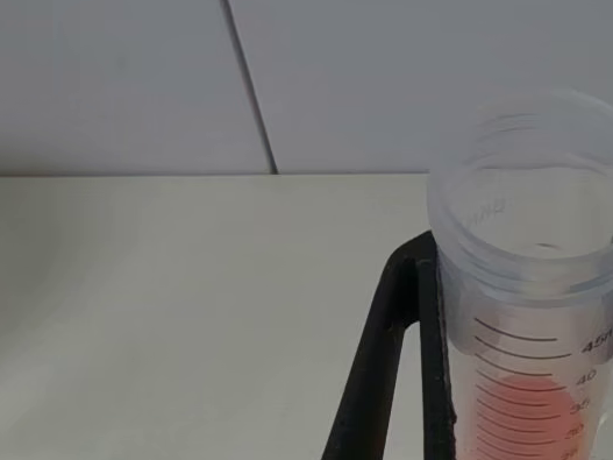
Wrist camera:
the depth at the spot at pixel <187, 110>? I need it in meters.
0.399 m.
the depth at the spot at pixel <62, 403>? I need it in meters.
0.352 m.
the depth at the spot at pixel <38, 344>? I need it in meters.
0.378 m.
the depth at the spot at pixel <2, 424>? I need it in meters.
0.351 m.
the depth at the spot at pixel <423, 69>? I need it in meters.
0.354 m.
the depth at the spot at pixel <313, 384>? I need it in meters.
0.333 m.
